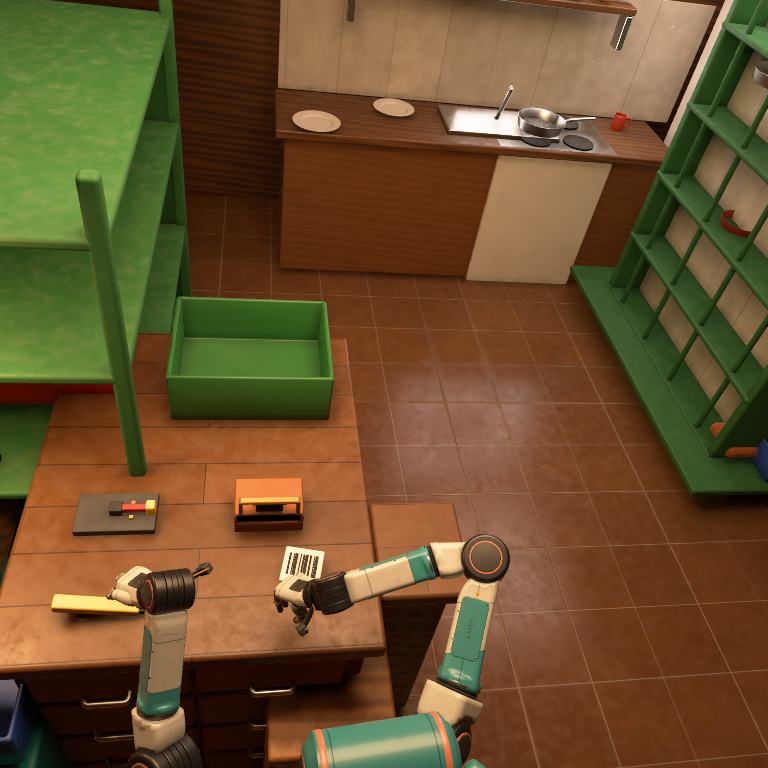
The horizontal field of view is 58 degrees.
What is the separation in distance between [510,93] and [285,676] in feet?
10.73

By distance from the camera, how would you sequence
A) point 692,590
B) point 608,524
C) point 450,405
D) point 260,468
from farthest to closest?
point 450,405, point 608,524, point 692,590, point 260,468

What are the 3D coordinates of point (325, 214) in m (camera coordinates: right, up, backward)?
(-0.343, 0.993, -4.056)

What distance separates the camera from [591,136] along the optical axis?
4132 mm

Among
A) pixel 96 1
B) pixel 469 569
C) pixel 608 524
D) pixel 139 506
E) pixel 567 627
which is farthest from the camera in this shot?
pixel 96 1

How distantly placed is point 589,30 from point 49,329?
140.91 inches

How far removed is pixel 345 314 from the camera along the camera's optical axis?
13.397 ft

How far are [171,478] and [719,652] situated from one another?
91.28 inches

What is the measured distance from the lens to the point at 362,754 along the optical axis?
1.04m

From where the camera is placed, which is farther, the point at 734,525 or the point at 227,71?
the point at 227,71

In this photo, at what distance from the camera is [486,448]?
3468 millimetres

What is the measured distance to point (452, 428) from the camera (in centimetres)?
353.5

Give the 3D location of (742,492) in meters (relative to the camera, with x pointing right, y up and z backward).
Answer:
(1.661, -0.503, -3.209)

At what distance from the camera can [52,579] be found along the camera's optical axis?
166.8 cm

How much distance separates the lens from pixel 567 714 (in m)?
2.56

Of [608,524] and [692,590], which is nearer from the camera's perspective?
[692,590]

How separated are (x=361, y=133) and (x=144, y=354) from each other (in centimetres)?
203.7

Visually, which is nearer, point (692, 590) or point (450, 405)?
point (692, 590)

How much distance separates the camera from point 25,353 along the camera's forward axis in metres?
1.67

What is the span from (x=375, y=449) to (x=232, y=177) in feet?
8.02

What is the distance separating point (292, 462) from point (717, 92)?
9.129 ft

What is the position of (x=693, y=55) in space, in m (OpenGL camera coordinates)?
(1.865, 1.980, -4.173)

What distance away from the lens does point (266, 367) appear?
7.463 feet
